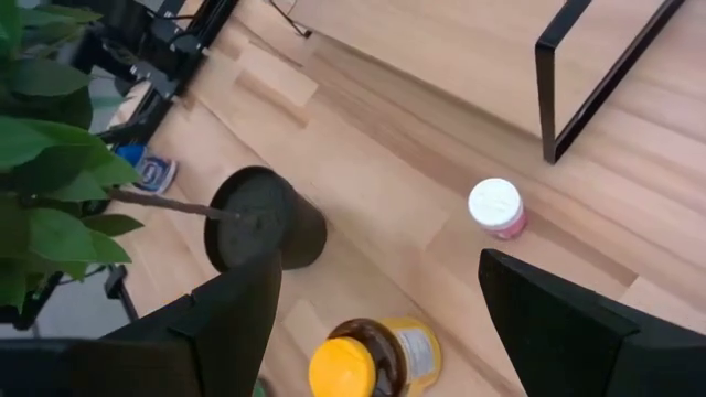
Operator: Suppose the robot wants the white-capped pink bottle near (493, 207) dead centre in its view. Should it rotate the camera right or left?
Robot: right
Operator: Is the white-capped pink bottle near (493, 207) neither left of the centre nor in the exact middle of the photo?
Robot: yes
